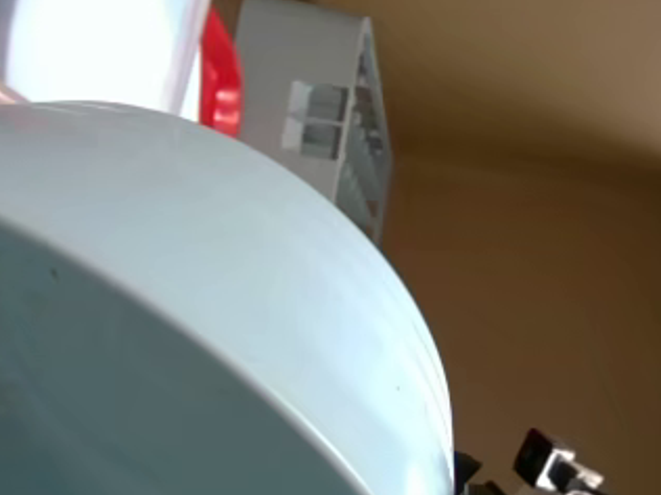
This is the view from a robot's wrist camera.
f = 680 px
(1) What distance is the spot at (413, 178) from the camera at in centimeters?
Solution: About 111.5 cm
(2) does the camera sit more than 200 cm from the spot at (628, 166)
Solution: No
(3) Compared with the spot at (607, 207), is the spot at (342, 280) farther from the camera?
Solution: No
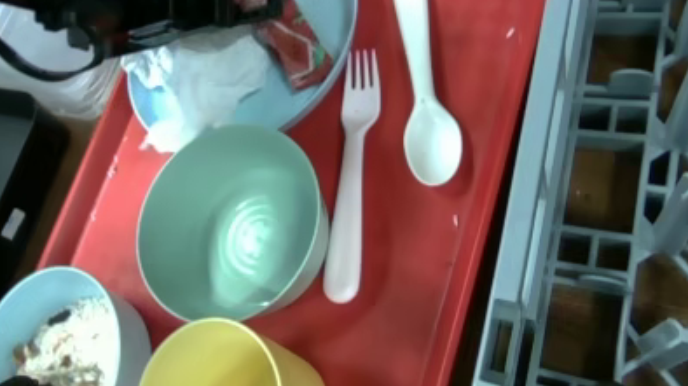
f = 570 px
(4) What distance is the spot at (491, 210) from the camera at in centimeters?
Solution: About 30.9 cm
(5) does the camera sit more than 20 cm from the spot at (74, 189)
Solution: Yes
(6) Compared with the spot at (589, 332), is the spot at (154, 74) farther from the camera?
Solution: Yes
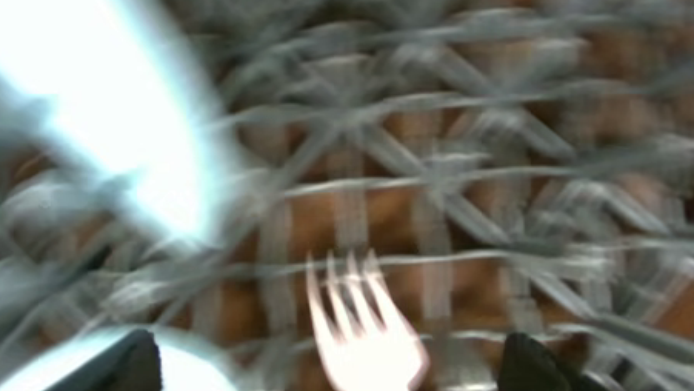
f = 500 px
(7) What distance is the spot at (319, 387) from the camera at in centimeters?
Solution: About 25.0 cm
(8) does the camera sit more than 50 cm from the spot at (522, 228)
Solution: No
